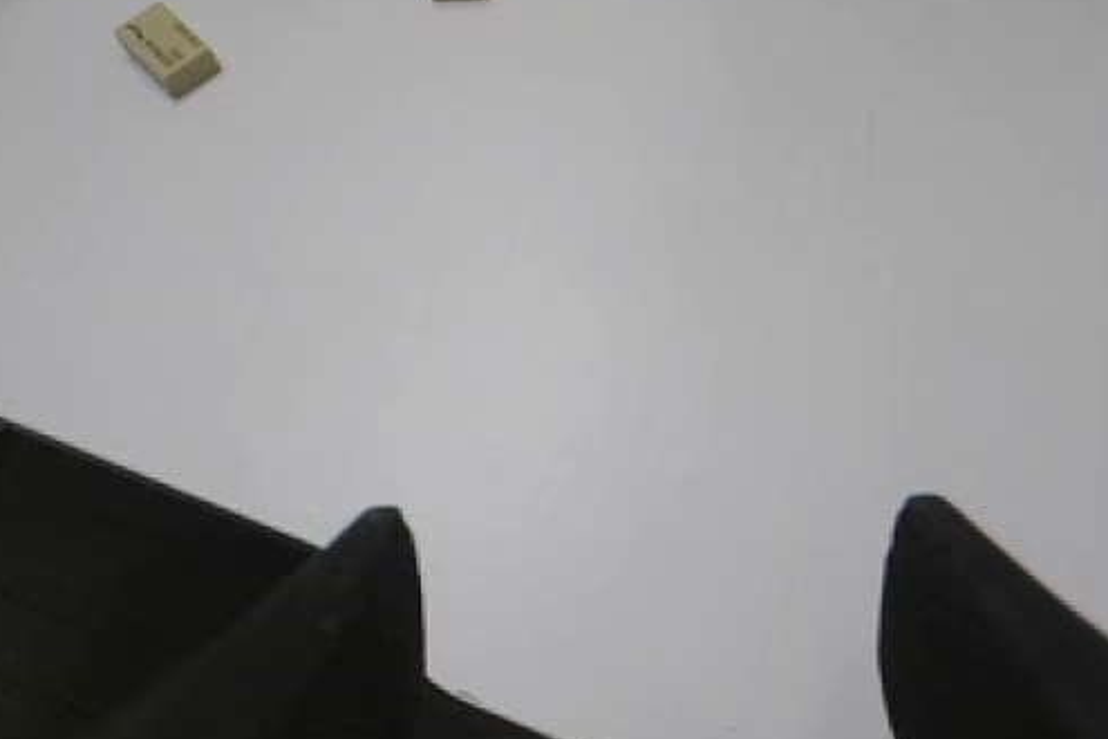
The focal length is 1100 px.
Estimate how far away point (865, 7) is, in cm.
42.2
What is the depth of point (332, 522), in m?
0.334
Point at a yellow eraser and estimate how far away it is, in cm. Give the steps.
Pixel: (155, 36)
Endpoints: (138, 16), (201, 83)
Apparent size = sqrt((201 - 138)**2 + (83 - 16)**2) = 92 px
Actual size ~ 3.3 cm
Distance from the camera = focal length * actual size / apparent size = 1100 * 3.3 / 92 = 39.5 cm
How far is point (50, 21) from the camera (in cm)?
41.6
